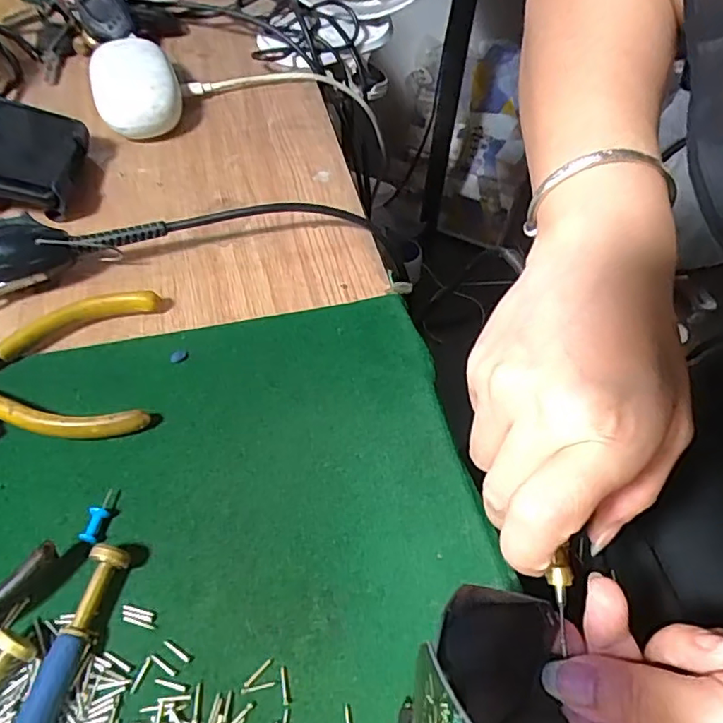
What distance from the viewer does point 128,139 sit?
0.383m

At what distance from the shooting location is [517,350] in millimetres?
198

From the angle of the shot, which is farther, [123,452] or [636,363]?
[123,452]

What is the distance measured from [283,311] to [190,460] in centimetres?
9.4

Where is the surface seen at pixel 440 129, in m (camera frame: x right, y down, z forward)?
(0.178, -0.524, 1.279)

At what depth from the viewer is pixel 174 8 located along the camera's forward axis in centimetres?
46.1

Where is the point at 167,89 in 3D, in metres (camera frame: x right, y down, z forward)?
(-0.129, -0.181, 0.377)

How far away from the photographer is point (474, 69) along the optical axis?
120.0 centimetres

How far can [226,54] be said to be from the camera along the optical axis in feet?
1.475

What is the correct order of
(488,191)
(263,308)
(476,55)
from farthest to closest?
1. (488,191)
2. (476,55)
3. (263,308)

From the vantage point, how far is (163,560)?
0.227 m

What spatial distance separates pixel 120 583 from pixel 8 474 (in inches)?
2.95

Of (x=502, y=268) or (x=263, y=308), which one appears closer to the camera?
(x=263, y=308)

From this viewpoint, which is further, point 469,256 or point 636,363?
point 469,256

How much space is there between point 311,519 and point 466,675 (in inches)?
3.24

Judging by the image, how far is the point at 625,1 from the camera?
0.787ft

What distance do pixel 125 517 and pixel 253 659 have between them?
0.079 meters

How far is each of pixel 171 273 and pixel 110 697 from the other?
20.7cm

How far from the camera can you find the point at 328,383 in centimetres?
27.5

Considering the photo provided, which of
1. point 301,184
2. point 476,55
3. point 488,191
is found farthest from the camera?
point 488,191

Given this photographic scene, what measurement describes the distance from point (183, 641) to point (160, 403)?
105 millimetres

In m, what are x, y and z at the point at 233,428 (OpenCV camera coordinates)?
(-0.059, 0.031, 0.261)

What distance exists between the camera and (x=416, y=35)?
3.835 ft
